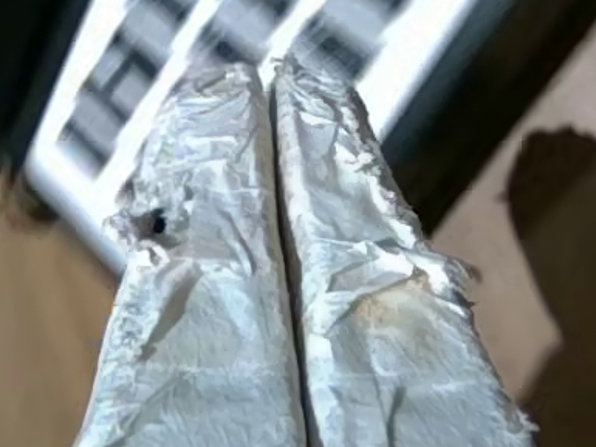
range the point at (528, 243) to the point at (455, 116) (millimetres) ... 42
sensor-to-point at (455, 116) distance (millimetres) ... 190
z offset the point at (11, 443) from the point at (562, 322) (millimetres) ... 76
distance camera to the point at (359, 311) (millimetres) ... 88
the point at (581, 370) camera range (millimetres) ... 216
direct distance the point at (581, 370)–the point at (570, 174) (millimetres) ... 41
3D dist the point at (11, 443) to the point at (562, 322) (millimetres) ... 166
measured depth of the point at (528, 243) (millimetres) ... 218
